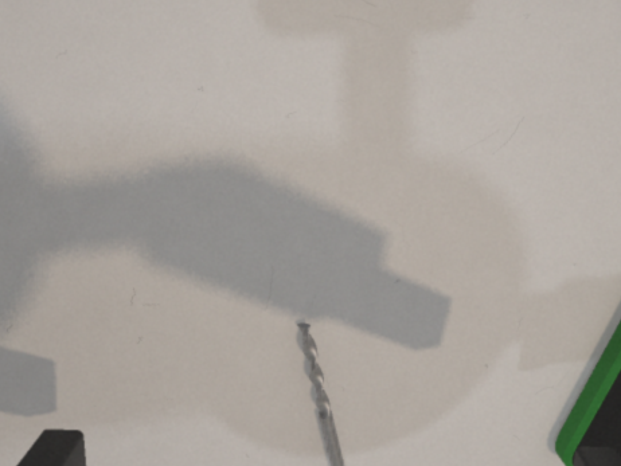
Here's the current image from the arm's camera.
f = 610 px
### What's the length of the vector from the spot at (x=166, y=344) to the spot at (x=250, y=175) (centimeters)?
approximately 4.9 centimetres

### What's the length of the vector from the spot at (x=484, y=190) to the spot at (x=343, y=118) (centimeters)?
approximately 4.3 centimetres

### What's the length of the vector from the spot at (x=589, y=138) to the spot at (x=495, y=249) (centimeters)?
approximately 3.7 centimetres

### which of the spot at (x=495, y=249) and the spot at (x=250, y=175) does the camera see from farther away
the spot at (x=495, y=249)

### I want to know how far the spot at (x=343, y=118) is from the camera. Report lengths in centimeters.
approximately 13.7 centimetres

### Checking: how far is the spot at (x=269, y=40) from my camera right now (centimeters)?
approximately 12.6 centimetres

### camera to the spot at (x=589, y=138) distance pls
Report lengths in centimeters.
approximately 15.3 centimetres

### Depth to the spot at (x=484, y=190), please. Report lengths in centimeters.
approximately 15.3 centimetres

